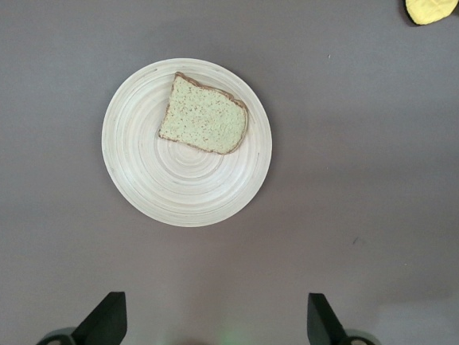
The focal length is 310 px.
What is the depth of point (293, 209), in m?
0.641
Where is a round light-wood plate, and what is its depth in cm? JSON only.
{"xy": [178, 187], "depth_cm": 59.7}
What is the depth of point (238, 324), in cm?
72.1
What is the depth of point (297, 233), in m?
0.658
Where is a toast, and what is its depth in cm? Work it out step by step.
Pixel: (204, 119)
Edges: (167, 104), (247, 128)
Apparent size = √((247 - 167)² + (128 - 104)²) = 84 px
Physical size ≈ 14.2 cm
Distance = focal length × physical size / apparent size = 310 × 14.2 / 84 = 52.4 cm
